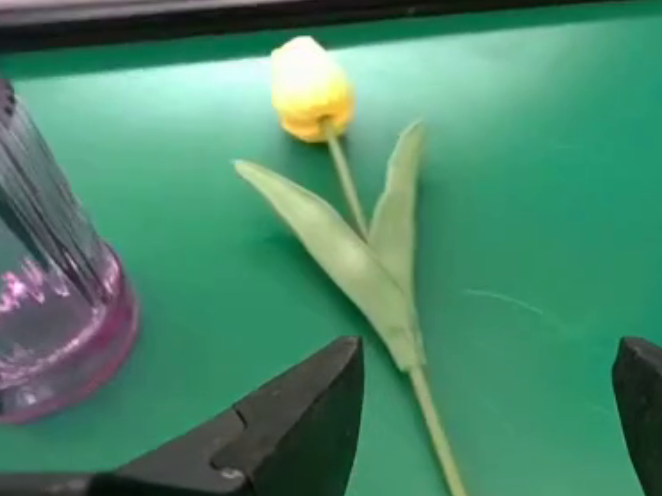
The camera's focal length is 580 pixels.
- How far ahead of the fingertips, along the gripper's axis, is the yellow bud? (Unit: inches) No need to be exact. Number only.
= 6
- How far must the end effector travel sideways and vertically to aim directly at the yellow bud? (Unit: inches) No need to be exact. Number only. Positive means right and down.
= (-2, -2)
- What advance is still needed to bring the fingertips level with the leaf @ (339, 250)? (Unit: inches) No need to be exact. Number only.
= 4
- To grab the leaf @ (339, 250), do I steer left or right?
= left
